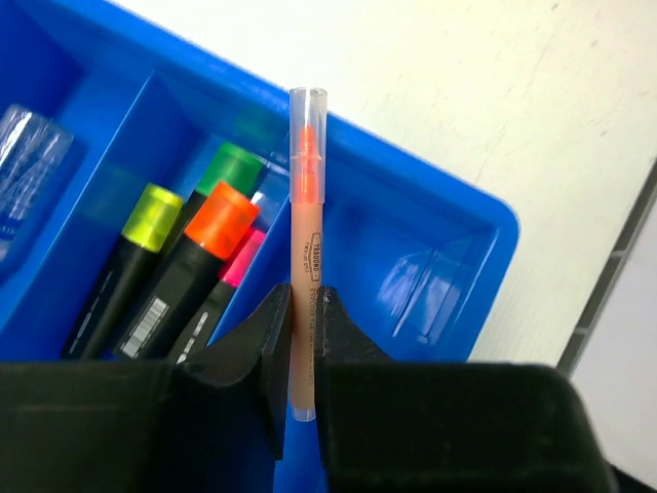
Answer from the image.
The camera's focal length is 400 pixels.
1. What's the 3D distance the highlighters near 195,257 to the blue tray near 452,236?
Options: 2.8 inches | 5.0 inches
5.0 inches
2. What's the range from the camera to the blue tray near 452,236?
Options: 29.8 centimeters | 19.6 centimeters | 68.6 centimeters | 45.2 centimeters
19.6 centimeters
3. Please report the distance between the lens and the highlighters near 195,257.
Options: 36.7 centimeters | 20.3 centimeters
20.3 centimeters
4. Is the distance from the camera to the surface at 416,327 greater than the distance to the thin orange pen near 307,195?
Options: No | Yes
Yes
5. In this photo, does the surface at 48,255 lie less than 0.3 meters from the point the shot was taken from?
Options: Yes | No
Yes
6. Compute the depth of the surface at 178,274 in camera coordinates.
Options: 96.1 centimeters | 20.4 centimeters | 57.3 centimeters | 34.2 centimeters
20.4 centimeters
